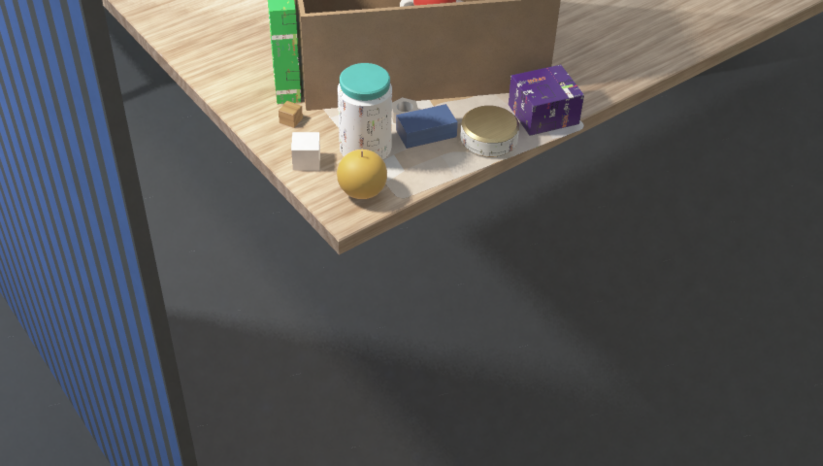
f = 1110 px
the cube located at (306, 150) distance from lens - 1.6 meters
the point at (524, 246) distance from lens - 2.7 meters
the point at (369, 169) distance from lens - 1.5 meters
the point at (371, 72) distance from lens - 1.5 meters
the jar located at (365, 110) distance from lens - 1.5 meters
the point at (73, 191) distance from lens - 1.4 meters
the block located at (426, 125) distance from viewpoint - 1.6 meters
